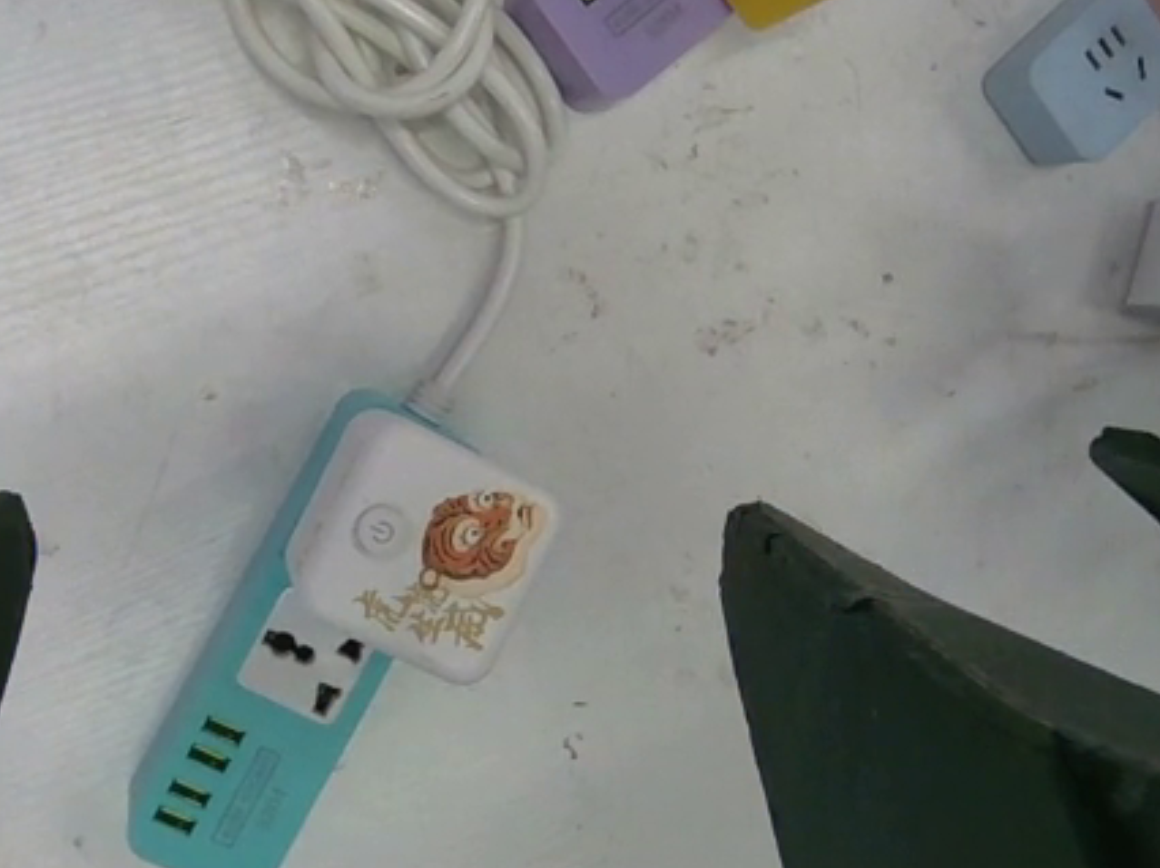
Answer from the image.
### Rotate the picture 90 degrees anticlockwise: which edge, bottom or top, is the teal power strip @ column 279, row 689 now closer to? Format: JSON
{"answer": "bottom"}

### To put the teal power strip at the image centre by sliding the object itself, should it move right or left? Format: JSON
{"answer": "right"}

